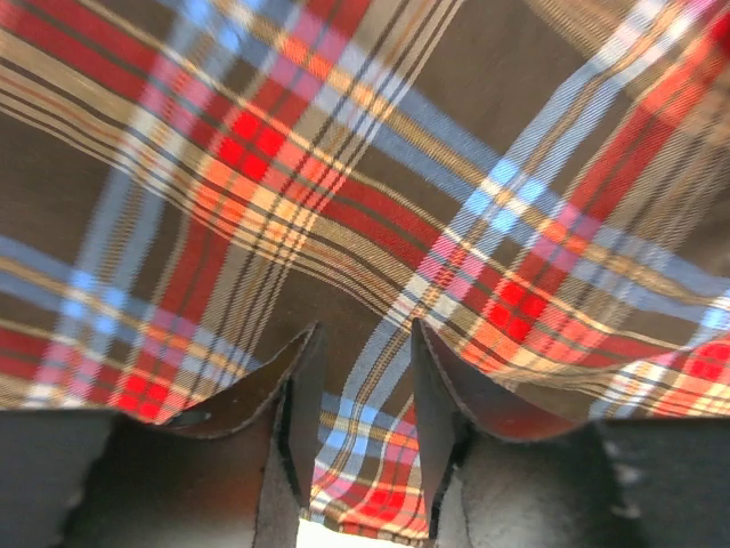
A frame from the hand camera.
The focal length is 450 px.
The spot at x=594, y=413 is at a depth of 20.6 centimeters.
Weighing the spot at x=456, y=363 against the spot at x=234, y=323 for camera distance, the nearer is the spot at x=456, y=363.
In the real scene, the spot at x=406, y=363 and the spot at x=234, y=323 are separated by 7.3 centimeters, point to point.
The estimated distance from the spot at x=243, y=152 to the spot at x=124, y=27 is 5.1 centimeters.
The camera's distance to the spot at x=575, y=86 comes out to 15.7 centimeters.
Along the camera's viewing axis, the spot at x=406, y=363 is 19.0 centimeters out.
